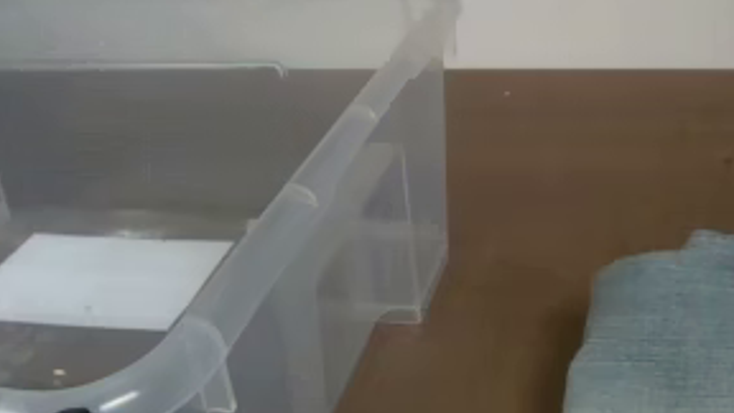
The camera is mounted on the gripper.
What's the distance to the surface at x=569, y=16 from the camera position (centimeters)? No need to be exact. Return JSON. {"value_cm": 59}
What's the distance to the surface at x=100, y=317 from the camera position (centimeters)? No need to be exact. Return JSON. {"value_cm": 43}
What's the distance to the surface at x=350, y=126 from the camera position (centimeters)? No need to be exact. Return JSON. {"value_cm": 28}
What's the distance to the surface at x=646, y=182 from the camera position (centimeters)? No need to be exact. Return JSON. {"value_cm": 47}
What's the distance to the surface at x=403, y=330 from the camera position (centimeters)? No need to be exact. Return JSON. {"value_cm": 39}
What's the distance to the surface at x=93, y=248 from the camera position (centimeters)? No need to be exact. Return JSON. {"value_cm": 49}
